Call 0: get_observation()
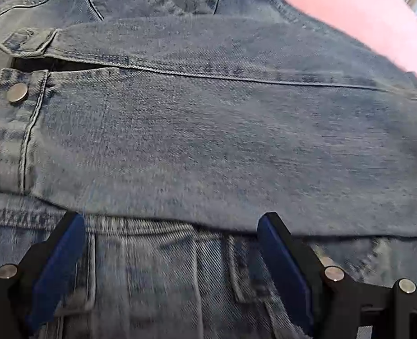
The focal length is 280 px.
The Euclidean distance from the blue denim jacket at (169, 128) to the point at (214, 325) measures 12.2 cm.
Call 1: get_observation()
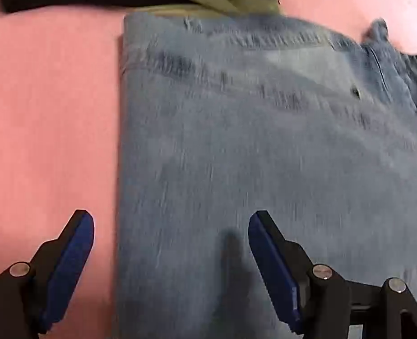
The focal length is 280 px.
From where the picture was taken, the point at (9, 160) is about 12.4 cm away.
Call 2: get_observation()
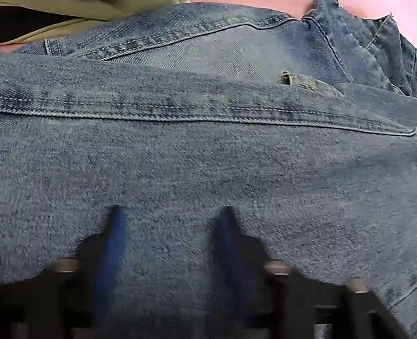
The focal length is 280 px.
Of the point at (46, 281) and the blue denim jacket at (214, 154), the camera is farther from the blue denim jacket at (214, 154).
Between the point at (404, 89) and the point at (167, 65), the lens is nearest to the point at (167, 65).
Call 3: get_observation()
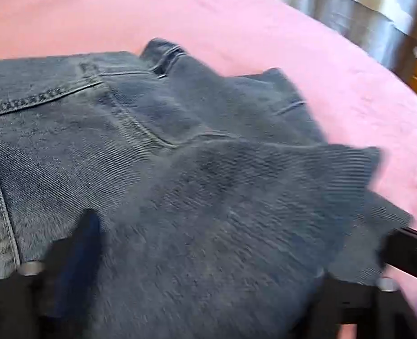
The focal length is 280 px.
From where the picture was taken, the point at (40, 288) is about 6.4 cm away.
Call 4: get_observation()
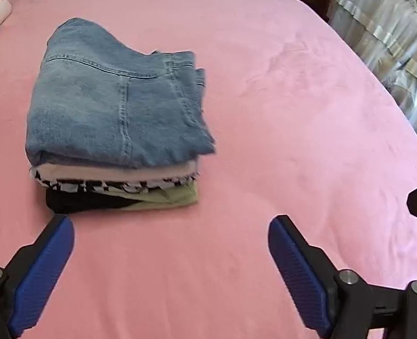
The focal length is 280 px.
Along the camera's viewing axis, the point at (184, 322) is 37.2 cm out.
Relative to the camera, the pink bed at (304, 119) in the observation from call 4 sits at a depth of 67.1 cm.
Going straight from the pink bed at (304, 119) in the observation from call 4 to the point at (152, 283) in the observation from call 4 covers 52.1 cm.
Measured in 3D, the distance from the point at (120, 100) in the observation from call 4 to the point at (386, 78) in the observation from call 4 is 142.4 cm.
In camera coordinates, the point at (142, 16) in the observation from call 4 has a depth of 93.0 cm.
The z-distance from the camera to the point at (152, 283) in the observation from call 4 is 40.0 cm.
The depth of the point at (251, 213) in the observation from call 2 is 13.0 cm.
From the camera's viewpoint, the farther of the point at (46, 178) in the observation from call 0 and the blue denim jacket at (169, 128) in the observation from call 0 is the blue denim jacket at (169, 128) in the observation from call 0.
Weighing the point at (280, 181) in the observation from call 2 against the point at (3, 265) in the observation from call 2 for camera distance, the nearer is the point at (3, 265) in the observation from call 2.
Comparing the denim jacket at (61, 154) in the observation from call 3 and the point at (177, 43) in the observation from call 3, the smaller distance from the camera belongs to the denim jacket at (61, 154) in the observation from call 3.
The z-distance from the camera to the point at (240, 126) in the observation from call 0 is 18.6 cm.
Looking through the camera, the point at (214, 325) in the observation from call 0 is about 13.3 cm away.
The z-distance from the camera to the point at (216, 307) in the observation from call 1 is 12.1 cm.
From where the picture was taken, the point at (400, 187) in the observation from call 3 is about 19.3 cm away.
